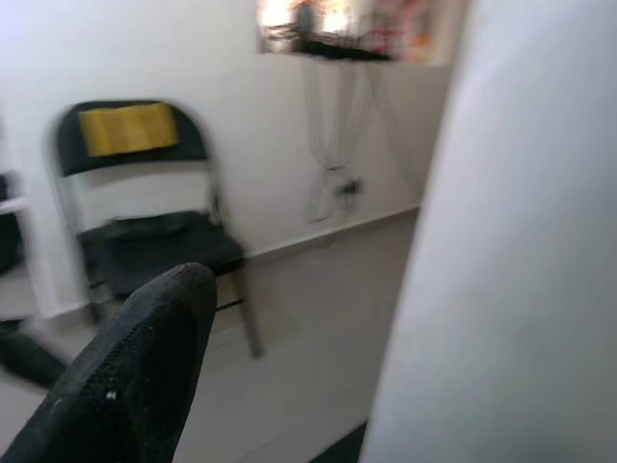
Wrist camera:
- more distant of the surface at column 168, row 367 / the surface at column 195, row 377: the surface at column 195, row 377
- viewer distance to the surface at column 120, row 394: 6.1 centimeters
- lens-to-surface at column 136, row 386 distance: 6.4 centimeters
